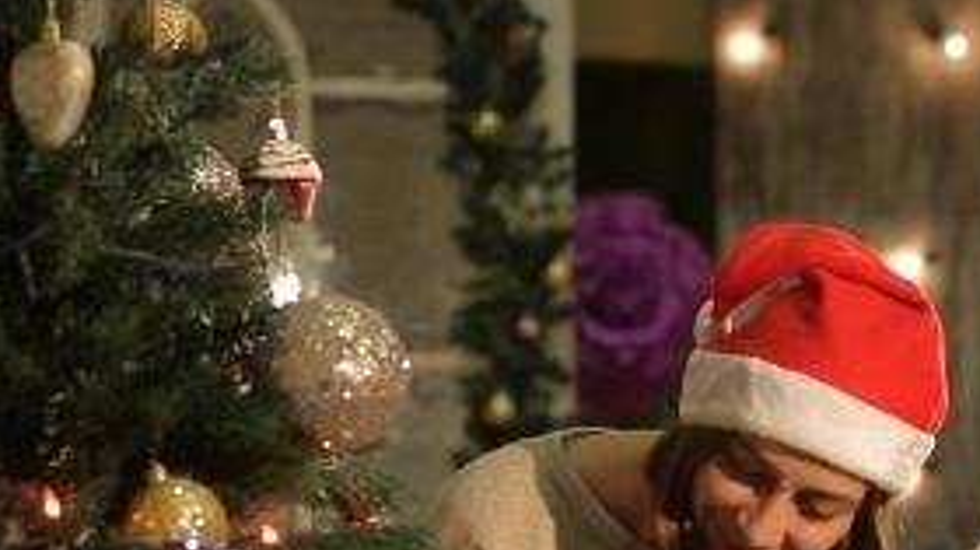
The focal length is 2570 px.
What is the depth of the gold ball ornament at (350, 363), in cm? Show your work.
Endpoints: (339, 294), (339, 455)
Actual span ≈ 8.8 cm
Apparent span = 455 - 294 = 161 px
Depth = focal length * actual span / apparent span = 2570 * 8.8 / 161 = 140.5 cm
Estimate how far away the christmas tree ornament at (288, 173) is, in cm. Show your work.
Endpoints: (276, 113), (309, 222)
Actual span ≈ 7.0 cm
Apparent span = sqrt((309 - 276)^2 + (222 - 113)^2) = 114 px
Depth = focal length * actual span / apparent span = 2570 * 7.0 / 114 = 157.8 cm
